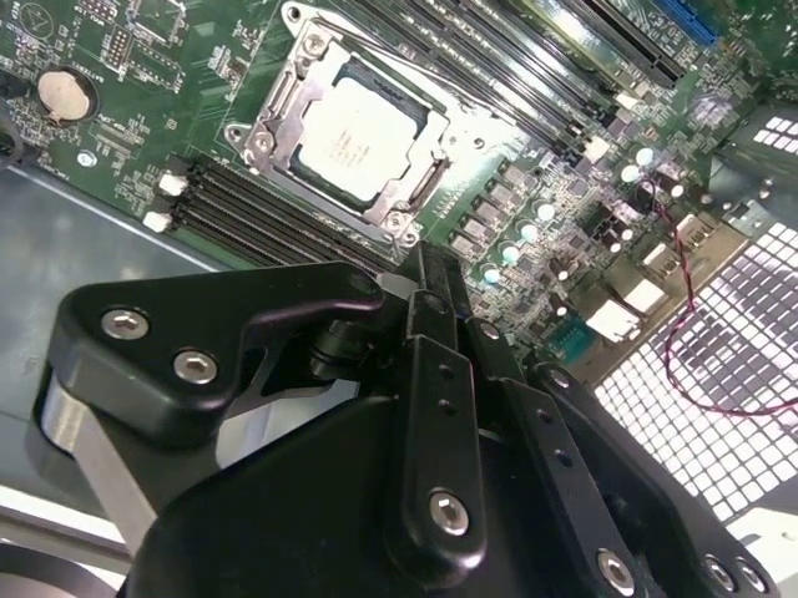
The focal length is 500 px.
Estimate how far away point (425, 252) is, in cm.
15.6
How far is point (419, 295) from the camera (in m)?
0.123
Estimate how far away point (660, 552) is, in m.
0.083
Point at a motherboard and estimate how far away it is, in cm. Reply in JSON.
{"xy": [528, 136], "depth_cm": 22.8}
